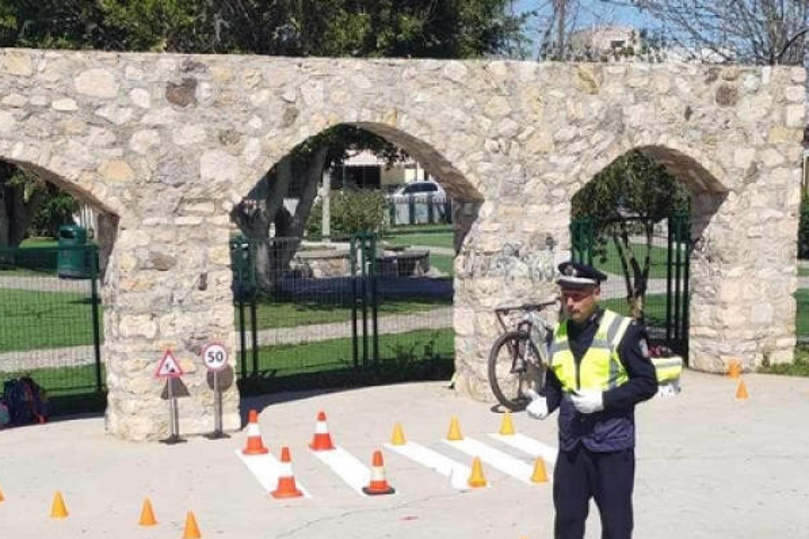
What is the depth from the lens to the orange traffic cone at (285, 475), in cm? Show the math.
Edge pixels: (281, 446), (297, 497)
Real span across the line of sight ≈ 41.4 cm
Span in the image = √((297 - 281)² + (497 - 446)²) = 53 px
Focal length ≈ 1520 px
Distance = focal length · real span / span in the image = 1520 · 41.4 / 53 = 1187.3 cm
